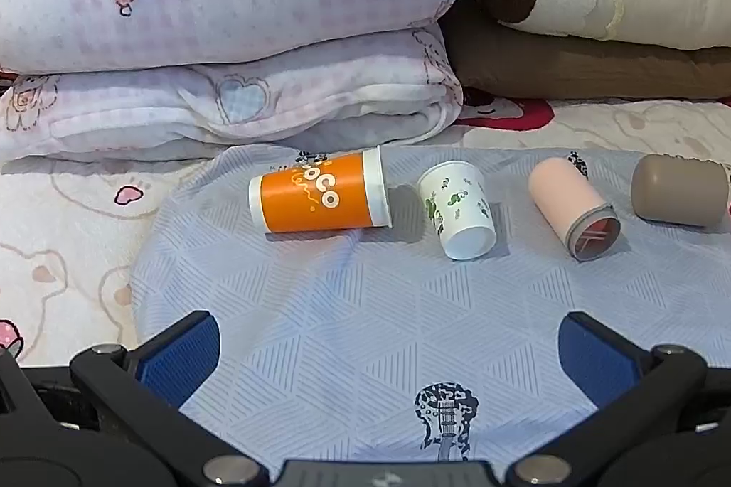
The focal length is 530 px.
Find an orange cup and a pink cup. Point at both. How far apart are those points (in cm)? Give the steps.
Orange cup: at (318, 200), depth ≈ 50.5 cm
Pink cup: at (573, 207), depth ≈ 50.2 cm
Difference in the image plane ≈ 25.0 cm
Depth difference = 50.5 - 50.2 = 0.3 cm
Distance = √(difference in the image plane² + depth difference²) = √(25.0² + 0.3²) = 25.0 cm
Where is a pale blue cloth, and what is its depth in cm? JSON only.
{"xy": [377, 316], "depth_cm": 46.5}
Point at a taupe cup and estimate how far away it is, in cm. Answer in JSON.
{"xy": [680, 189], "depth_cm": 51.9}
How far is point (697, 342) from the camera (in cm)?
42.3
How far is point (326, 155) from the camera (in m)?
0.628
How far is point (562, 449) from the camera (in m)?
0.064
